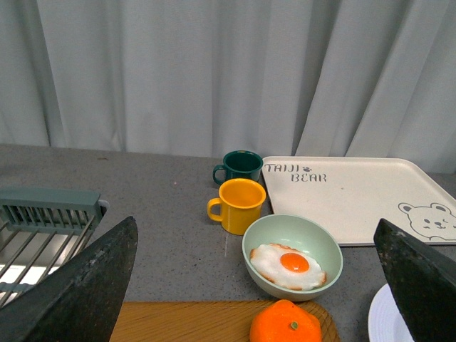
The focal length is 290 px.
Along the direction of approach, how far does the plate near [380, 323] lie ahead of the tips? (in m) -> 0.120
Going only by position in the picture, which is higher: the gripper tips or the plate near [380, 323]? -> the gripper tips
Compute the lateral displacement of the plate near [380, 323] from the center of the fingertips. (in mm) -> right 170
